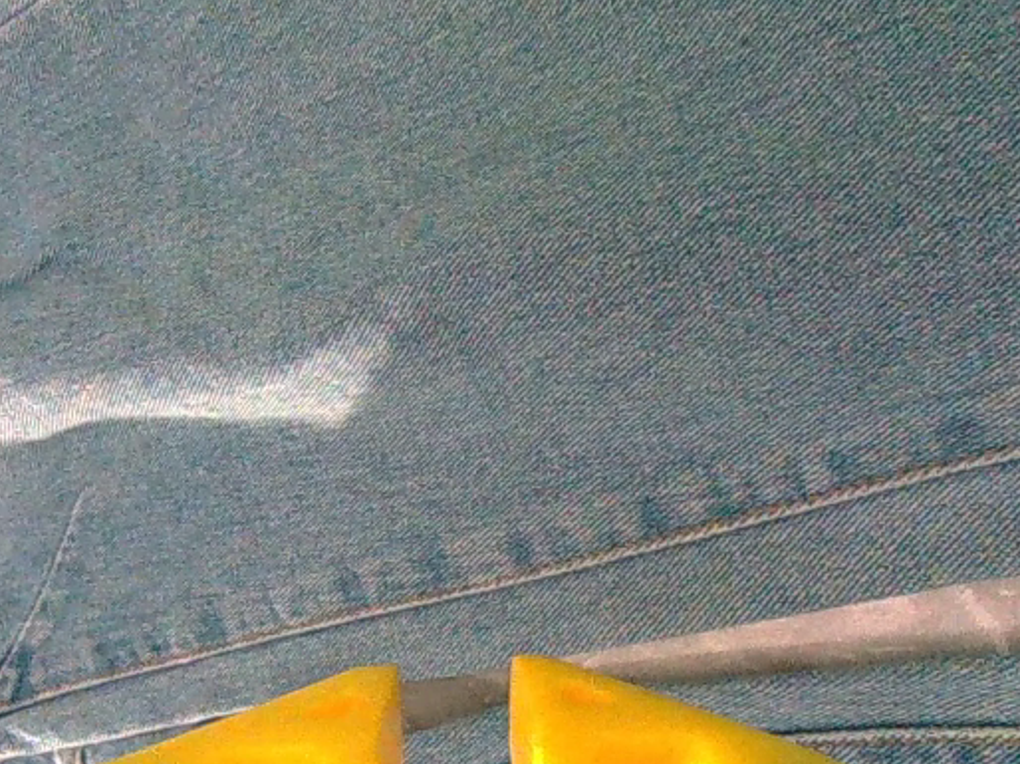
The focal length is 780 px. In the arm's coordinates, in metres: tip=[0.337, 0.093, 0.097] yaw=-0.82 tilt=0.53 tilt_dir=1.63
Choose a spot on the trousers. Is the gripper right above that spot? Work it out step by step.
Trousers: at (505, 266)
Where the gripper would land: (607, 532)
Gap right in the picture ≈ -0.021 m
Gap up in the picture ≈ 0.057 m
Picture right, in the arm's axes = (cos(yaw), sin(yaw)) = (cos(-0.82), sin(-0.82)) = (0.682, -0.731)
Picture up, in the arm's axes = (-sin(yaw), cos(yaw)) = (0.731, 0.682)
Move = gap right × picture right + gap up × picture up = -0.021 × (0.682, -0.731) + 0.057 × (0.731, 0.682) = (0.027, 0.054) m
Goal = tip + move = (0.337, 0.093) + (0.027, 0.054) = (0.364, 0.147) m
Length of the move = √(0.027² + 0.054²) = 0.060 m
Lined up (within 0.02 m)? 0.060 ≥ 0.02, so no
